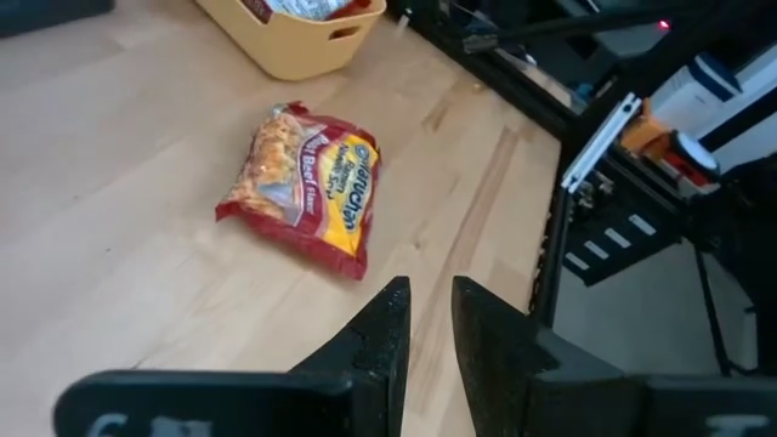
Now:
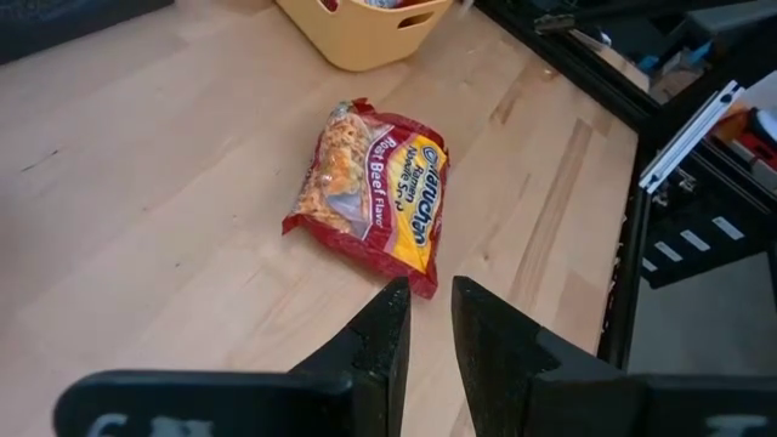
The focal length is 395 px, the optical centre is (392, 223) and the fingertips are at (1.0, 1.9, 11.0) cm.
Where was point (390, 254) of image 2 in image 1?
[321, 239]
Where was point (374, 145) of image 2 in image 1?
[307, 141]
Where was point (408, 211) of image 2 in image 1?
[339, 200]
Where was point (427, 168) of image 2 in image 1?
[359, 163]
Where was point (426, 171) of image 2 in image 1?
[357, 166]
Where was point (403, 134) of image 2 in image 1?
[336, 132]
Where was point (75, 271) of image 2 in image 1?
out of view
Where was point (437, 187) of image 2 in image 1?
[368, 180]
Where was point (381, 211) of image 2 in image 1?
[313, 200]
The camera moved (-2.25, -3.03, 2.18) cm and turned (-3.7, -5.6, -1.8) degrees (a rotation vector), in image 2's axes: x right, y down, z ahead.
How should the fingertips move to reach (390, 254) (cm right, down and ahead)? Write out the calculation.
Same point in image 1: (321, 239)
Lens distortion: small
Without the rotation = (321, 239) rotated by (3.7, 5.6, 1.8) degrees = (360, 212)
Parallax in y = 212 - 254 = -42 px
Pixels from centre = 212 - 223 = -11 px
Depth = (focal length × move down - pixels from centre × move ahead) / parallax = (395 × (-3.03) - (-11) × 2.18) / (-42) = (-1196.85 - (-23.98)) / (-42) = -1172.87 / (-42) = 27.9 cm
Right of the camera = (x - centre x) × depth / focal length = (390 - 392) × 27.9 / 395 = -0.1 cm
Down from the camera = (y - centre y) × depth / focal length = (254 - 223) × 27.9 / 395 = 2.2 cm
From the fingertips = (right, down, depth) - fingertips = (-0.1, 2.2, 27.9) - (1.0, 1.9, 11.0) = (-1.1, 0.3, 16.9) cm
Between the fingers? no
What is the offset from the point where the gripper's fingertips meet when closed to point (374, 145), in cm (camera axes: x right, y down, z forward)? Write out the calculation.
Same point in image 1: (307, 141)
Lens distortion: small
Without the rotation = (307, 141) rotated by (3.7, 5.6, 1.8) degrees = (349, 113)
Parallax in y = 113 - 145 = -32 px
Pixels from centre = 113 - 223 = -110 px
Depth = (focal length × move down - pixels from centre × move ahead) / parallax = (395 × (-3.03) - (-110) × 2.18) / (-32) = (-1196.85 - (-239.8)) / (-32) = -957.05 / (-32) = 29.9 cm
Right of the camera = (x - centre x) × depth / focal length = (374 - 392) × 29.9 / 395 = -1.4 cm
Down from the camera = (y - centre y) × depth / focal length = (145 - 223) × 29.9 / 395 = -5.9 cm
From the fingertips = (right, down, depth) - fingertips = (-1.4, -5.9, 29.9) - (1.0, 1.9, 11.0) = (-2.4, -7.8, 18.9) cm
Between the fingers? no
